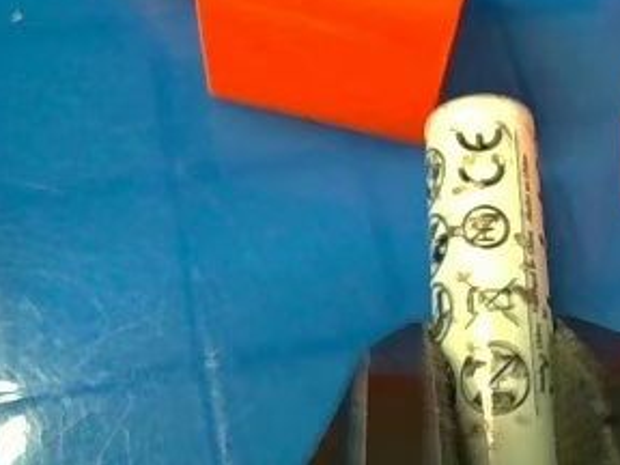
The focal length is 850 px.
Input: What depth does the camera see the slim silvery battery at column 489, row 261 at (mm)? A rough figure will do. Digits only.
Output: 102
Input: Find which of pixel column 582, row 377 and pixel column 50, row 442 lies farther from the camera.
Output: pixel column 50, row 442
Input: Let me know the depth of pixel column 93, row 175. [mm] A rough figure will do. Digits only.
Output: 123
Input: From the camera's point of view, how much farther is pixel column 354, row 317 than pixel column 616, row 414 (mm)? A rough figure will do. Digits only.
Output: 40
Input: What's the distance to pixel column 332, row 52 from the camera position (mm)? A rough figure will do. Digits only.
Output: 114
